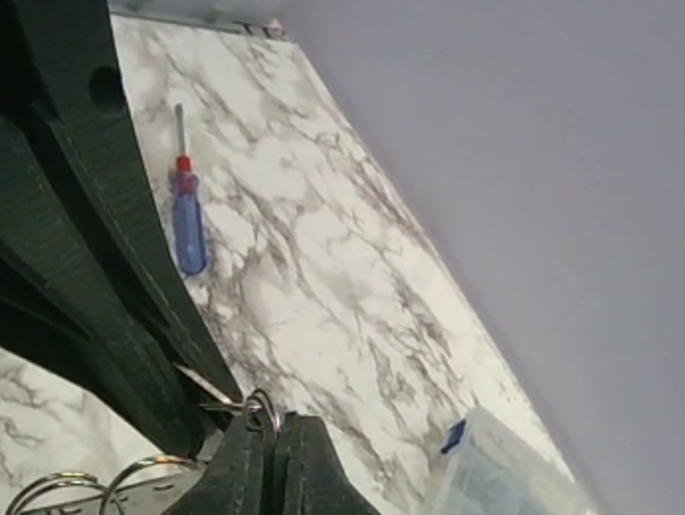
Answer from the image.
- closest between point 240,274 and point 165,444: point 165,444
- point 383,88 vs point 644,345 farther: point 383,88
- range to point 650,197 (m): 0.701
- point 42,246 camera distance (m): 0.148
- point 173,189 depth estimate (m): 0.665
- point-to-point distance point 383,88–point 165,444 (m): 0.764
